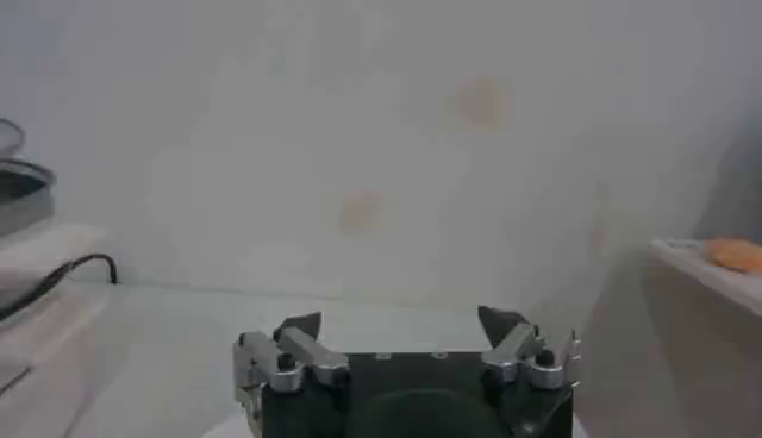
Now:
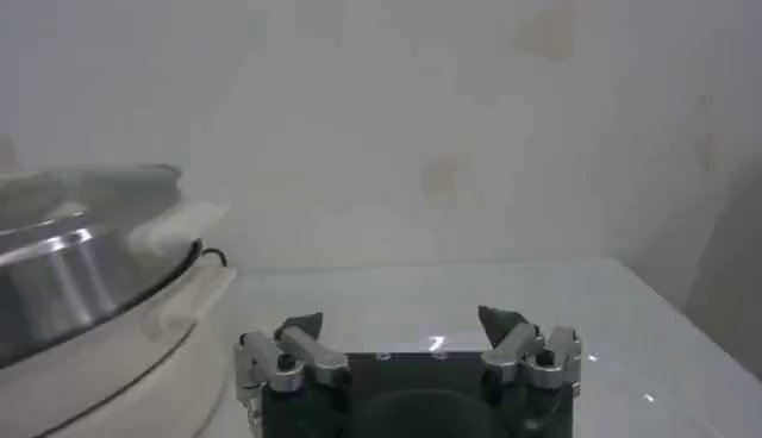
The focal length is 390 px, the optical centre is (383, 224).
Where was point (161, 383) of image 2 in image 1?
out of view
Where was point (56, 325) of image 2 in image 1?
out of view
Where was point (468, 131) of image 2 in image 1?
[390, 179]
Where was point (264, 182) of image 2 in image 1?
[170, 193]
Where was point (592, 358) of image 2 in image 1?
hidden
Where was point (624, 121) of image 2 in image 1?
[532, 195]
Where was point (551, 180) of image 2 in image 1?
[461, 238]
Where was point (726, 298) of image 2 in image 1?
[597, 365]
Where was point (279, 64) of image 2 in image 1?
[205, 75]
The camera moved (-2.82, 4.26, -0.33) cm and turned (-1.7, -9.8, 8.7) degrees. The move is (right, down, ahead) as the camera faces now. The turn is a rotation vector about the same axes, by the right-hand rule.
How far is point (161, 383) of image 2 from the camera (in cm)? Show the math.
In image 1: out of view, so can't triangulate
Depth by eye ≈ 30.8 cm
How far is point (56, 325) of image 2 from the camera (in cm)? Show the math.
In image 1: out of view, so can't triangulate
Depth by eye ≈ 23.7 cm
